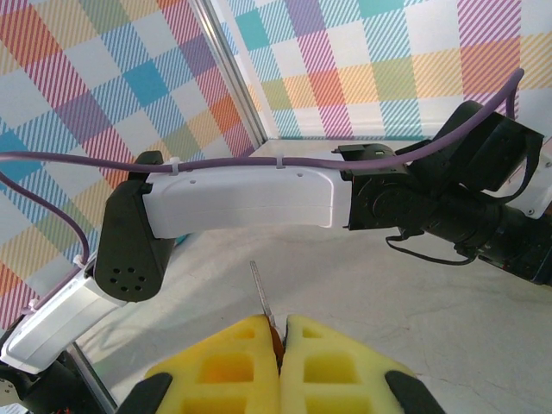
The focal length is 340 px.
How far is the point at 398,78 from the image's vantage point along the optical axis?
27.41 inches

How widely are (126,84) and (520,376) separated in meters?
0.880

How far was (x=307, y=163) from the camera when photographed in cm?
30.6

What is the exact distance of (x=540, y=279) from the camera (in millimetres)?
308

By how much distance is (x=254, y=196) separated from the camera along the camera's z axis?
0.290m

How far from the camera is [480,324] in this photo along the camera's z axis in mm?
366

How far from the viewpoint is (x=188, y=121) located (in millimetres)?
928

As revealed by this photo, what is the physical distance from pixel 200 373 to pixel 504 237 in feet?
1.136

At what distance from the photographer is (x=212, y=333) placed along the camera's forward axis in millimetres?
502

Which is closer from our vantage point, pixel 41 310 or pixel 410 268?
pixel 41 310

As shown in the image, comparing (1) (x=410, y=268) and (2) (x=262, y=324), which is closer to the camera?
(2) (x=262, y=324)

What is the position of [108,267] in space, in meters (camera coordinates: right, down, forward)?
(-0.145, 0.053, 0.298)

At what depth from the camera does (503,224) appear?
318 mm

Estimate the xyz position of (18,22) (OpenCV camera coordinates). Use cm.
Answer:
(-48.7, -35.7, 64.7)

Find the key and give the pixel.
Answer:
(260,291)

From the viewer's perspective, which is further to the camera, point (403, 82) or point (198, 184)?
point (403, 82)

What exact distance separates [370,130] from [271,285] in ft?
1.589

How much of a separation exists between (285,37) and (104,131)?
0.481m
